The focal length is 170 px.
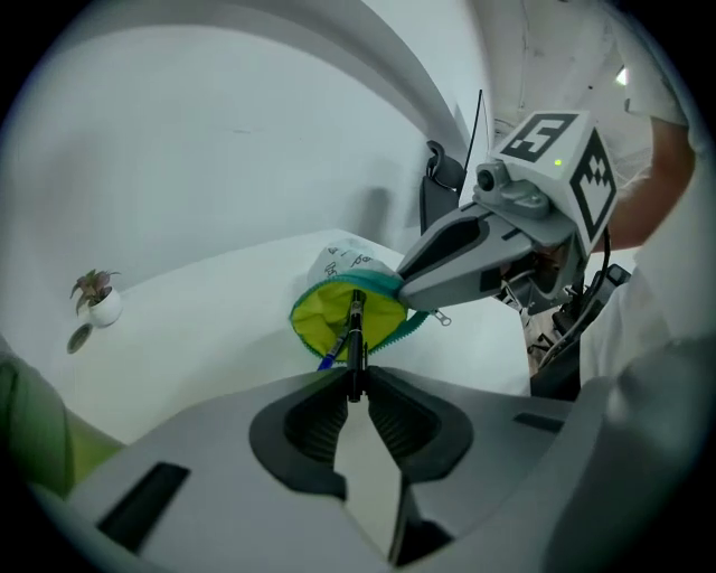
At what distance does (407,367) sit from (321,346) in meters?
0.10

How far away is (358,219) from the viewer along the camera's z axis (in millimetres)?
782

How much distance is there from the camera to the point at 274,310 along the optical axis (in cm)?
22.1

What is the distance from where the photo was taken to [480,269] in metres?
0.09

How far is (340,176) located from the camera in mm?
585

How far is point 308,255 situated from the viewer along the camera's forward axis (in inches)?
15.04

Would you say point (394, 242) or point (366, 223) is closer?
point (366, 223)

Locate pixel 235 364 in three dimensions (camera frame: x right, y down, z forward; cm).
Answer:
(-12.8, 8.5, 14.4)

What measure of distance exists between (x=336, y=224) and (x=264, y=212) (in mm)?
312

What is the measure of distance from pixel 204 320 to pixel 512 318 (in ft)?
1.78

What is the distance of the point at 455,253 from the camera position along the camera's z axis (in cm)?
10.8

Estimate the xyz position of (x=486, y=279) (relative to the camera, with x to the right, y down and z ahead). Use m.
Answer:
(0.081, -0.003, 0.092)

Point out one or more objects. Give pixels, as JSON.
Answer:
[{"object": "black pen", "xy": [354, 335]}, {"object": "blue pen", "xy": [326, 362]}]

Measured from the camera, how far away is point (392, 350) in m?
0.19

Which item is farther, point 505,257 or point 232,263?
point 232,263

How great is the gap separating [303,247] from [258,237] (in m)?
0.18

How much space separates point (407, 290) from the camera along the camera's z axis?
0.403ft
